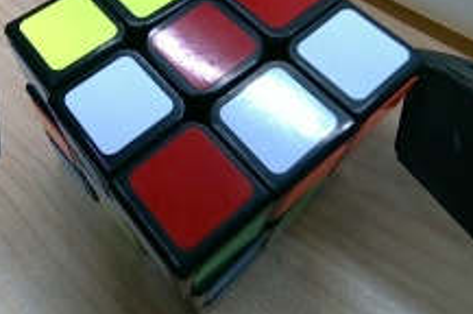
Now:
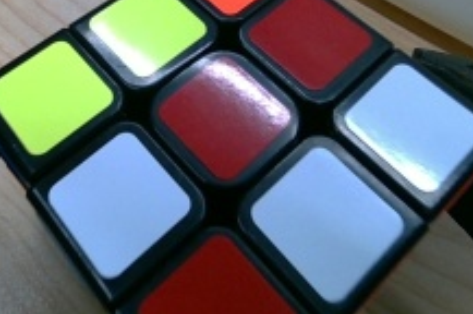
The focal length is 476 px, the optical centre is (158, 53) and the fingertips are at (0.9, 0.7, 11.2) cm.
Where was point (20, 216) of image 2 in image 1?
[37, 165]
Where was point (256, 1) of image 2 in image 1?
out of view
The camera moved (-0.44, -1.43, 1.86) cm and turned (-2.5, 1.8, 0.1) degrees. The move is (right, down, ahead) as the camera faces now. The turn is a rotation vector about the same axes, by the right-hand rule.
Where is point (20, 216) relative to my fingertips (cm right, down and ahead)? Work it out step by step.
Match in image 1: (37, 165)
Lens distortion: small
Corrected for the turn = (37, 165) rotated by (2.5, -1.8, -0.1) degrees = (22, 144)
Disparity in y = 144 - 216 = -72 px
Pixels from centre = 144 - 53 = 91 px
Depth = (focal length * move down - pixels from centre * move ahead) / disparity = (476 * (-1.43) - 91 * 1.86) / (-72) = (-680.68 - 169.26) / (-72) = -849.94 / (-72) = 11.8 cm
Right of the camera = (x - centre x) * depth / focal length = (20 - 158) * 11.8 / 476 = -3.4 cm
Down from the camera = (y - centre y) * depth / focal length = (216 - 53) * 11.8 / 476 = 4.0 cm
From the fingertips = (right, down, depth) - fingertips = (-3.4, 4.0, 11.8) - (0.9, 0.7, 11.2) = (-4.3, 3.3, 0.6) cm
Would closing now pinch that exact spot? no
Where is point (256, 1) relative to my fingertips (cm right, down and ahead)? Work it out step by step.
Match in image 1: out of view, so can't triangulate
Estimated depth: about 7.9 cm
Right of the camera = (x - centre x) * depth / focal length = (256 - 158) * 7.9 / 476 = 1.6 cm
Down from the camera = (y - centre y) * depth / focal length = (1 - 53) * 7.9 / 476 = -0.9 cm
From the fingertips = (right, down, depth) - fingertips = (1.6, -0.9, 7.9) - (0.9, 0.7, 11.2) = (0.7, -1.6, -3.3) cm
Would closing now pinch that exact spot? no
